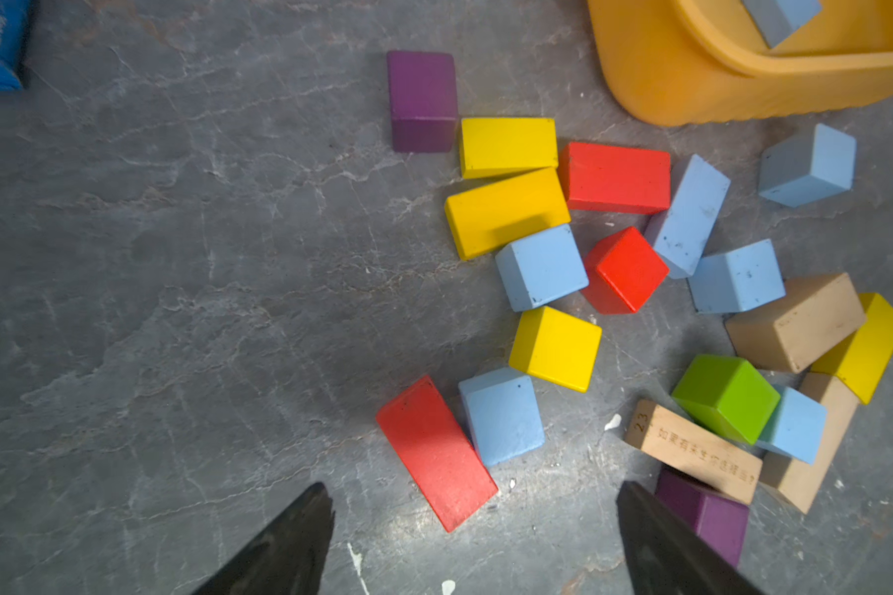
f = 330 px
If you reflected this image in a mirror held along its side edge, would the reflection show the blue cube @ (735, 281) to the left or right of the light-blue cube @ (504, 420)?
left
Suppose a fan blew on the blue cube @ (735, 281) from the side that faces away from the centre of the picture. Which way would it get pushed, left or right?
left
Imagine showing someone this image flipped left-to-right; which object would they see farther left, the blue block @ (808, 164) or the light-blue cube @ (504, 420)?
the blue block
